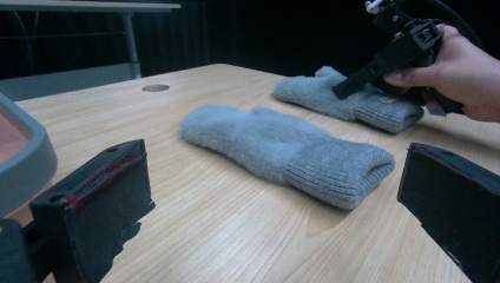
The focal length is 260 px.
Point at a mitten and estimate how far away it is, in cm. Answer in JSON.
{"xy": [289, 152], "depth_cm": 22.9}
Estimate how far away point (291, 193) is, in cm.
21.7
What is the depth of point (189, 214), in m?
0.193
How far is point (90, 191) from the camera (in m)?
0.060
